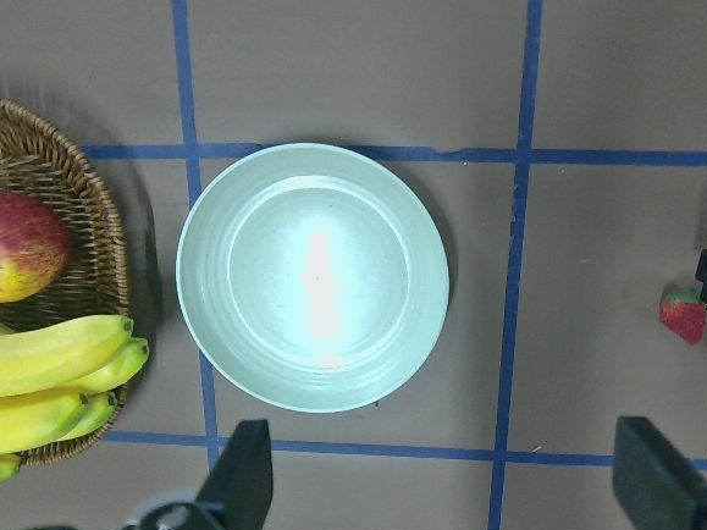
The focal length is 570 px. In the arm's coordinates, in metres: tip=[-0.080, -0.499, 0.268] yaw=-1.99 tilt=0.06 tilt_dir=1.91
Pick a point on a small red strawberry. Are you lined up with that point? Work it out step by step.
Small red strawberry: pixel (681, 312)
Going straight down, the gripper lands at: (439, 260)
Gap right in the picture ≈ 0.168 m
Gap up in the picture ≈ -0.037 m
Picture right, in the arm's axes = (cos(yaw), sin(yaw)) = (cos(-1.99), sin(-1.99)) = (-0.407, -0.913)
Picture up, in the arm's axes = (-sin(yaw), cos(yaw)) = (0.913, -0.407)
Move = gap right × picture right + gap up × picture up = 0.168 × (-0.407, -0.913) + (-0.037) × (0.913, -0.407) = (-0.102, -0.138) m
Goal = tip + move = (-0.080, -0.499) + (-0.102, -0.138) = (-0.182, -0.637) m
Distance to move = √((-0.102)² + (-0.138)²) = 0.172 m
Lined up (within 0.02 m)? 0.172 ≥ 0.02, so no
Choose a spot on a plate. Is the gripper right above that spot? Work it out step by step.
Plate: pixel (313, 265)
Going straight down, the gripper lands at: (439, 260)
Gap right in the picture ≈ -0.094 m
Gap up in the picture ≈ -0.008 m
Picture right, in the arm's axes = (cos(yaw), sin(yaw)) = (cos(-1.99), sin(-1.99)) = (-0.407, -0.913)
Picture up, in the arm's axes = (-sin(yaw), cos(yaw)) = (0.913, -0.407)
Move = gap right × picture right + gap up × picture up = -0.094 × (-0.407, -0.913) + (-0.008) × (0.913, -0.407) = (0.031, 0.089) m
Goal = tip + move = (-0.080, -0.499) + (0.031, 0.089) = (-0.049, -0.410) m
Distance to move = √(0.031² + 0.089²) = 0.094 m
Lined up (within 0.02 m)? 0.094 ≥ 0.02, so no
